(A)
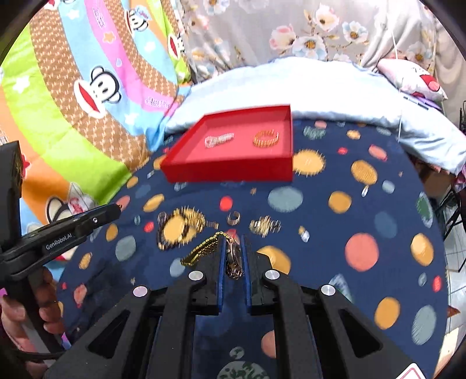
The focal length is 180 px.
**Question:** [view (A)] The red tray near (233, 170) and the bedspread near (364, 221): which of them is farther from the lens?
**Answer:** red tray

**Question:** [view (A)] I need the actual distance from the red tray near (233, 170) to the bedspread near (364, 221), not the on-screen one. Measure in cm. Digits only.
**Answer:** 21.1

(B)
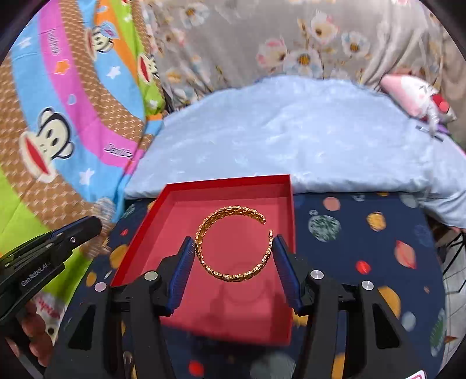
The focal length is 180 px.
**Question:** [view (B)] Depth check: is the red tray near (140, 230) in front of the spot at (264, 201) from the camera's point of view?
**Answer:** yes

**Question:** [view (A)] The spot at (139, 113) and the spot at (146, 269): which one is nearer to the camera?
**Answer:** spot at (146, 269)

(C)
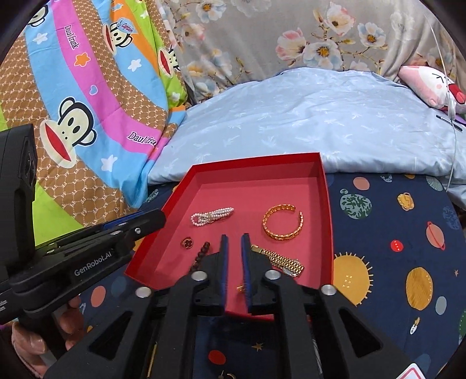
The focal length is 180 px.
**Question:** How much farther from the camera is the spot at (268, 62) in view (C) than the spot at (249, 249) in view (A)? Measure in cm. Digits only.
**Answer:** 67.6

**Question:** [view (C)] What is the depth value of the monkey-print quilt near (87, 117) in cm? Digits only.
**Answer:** 37.8

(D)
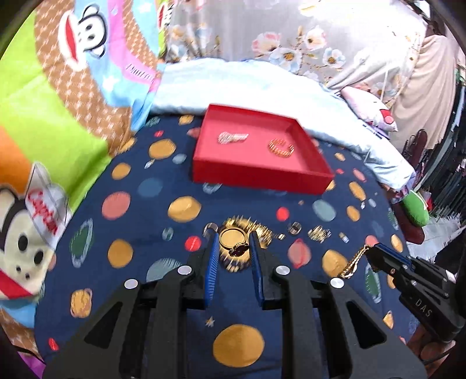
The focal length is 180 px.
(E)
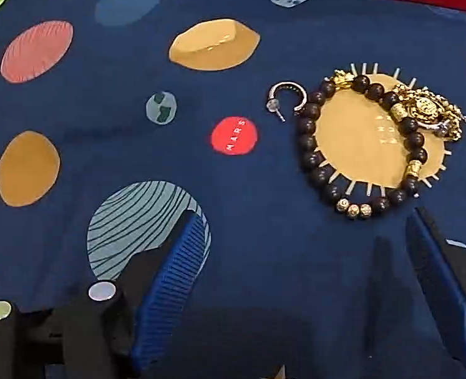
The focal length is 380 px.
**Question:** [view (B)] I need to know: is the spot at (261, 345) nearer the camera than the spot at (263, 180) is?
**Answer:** yes

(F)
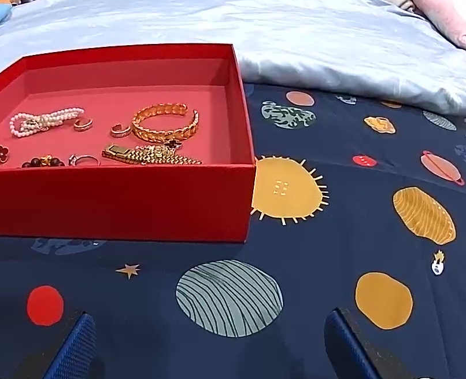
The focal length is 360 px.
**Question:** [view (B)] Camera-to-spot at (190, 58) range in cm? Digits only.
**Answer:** 77.5

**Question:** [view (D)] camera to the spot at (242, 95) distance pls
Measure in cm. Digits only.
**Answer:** 53.9

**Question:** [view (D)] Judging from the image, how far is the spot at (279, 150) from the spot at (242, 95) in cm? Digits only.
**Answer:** 27.9

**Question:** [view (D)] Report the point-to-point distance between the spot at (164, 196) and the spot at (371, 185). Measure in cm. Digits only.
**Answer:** 51.7

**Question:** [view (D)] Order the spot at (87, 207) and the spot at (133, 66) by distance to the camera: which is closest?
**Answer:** spot at (87, 207)

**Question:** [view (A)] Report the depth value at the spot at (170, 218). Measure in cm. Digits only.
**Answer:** 28.4

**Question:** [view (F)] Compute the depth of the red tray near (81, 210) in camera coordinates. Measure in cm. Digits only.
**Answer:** 17.4

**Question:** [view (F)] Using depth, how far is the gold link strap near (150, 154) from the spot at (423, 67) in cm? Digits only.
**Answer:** 42.5

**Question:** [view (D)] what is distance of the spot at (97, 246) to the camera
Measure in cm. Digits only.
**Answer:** 17.7

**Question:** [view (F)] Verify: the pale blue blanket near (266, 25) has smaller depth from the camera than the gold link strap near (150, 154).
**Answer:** no

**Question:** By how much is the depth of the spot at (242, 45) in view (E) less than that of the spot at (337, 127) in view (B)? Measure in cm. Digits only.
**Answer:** 23.4

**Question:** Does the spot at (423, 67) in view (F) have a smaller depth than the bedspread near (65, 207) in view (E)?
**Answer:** no

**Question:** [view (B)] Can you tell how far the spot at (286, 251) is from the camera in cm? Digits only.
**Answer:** 9.7

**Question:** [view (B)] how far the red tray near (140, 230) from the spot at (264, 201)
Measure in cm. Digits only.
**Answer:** 22.2

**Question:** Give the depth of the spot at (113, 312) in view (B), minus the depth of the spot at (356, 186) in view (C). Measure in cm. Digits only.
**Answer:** -19.1

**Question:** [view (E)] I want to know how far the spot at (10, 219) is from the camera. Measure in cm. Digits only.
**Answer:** 14.8

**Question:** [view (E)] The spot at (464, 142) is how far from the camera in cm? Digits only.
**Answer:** 15.3

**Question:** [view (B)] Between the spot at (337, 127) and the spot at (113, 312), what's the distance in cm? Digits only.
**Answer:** 55.4

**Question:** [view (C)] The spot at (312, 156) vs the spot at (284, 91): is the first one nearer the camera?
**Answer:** yes

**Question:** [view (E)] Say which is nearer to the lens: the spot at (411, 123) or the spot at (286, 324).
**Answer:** spot at (286, 324)

